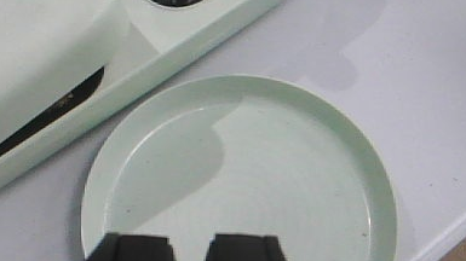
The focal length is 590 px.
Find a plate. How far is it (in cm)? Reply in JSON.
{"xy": [240, 155], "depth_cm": 38.1}
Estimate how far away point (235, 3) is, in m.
0.367
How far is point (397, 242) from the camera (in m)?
0.340
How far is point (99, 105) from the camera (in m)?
0.349
